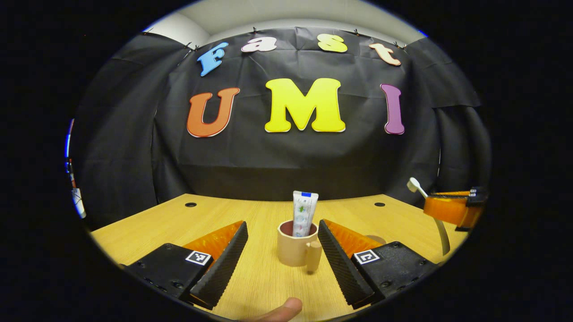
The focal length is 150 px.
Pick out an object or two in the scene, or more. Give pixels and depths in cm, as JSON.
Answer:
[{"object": "cup", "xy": [292, 250], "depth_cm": 20.8}, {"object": "white toothpaste", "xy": [304, 214], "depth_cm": 24.7}]

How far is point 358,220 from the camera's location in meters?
0.382

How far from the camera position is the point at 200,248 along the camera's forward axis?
0.250ft

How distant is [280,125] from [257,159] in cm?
19.0

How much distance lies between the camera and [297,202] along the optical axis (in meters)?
0.251

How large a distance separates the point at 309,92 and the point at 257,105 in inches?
9.79

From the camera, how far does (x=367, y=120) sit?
0.550 m

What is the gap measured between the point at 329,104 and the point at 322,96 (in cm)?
5.7

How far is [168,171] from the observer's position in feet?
1.911

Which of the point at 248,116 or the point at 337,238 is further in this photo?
the point at 248,116

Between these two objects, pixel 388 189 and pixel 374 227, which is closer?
pixel 374 227

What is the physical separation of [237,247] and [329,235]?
3.23 inches

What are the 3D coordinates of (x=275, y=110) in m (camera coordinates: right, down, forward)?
(-0.040, -0.266, 0.581)

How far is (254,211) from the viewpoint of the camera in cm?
48.8

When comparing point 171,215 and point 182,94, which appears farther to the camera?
point 182,94

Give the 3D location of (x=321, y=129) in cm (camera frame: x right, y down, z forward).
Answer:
(15.2, -16.8, 57.3)

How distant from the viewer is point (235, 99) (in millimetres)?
586

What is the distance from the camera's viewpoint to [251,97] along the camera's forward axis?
0.588 meters
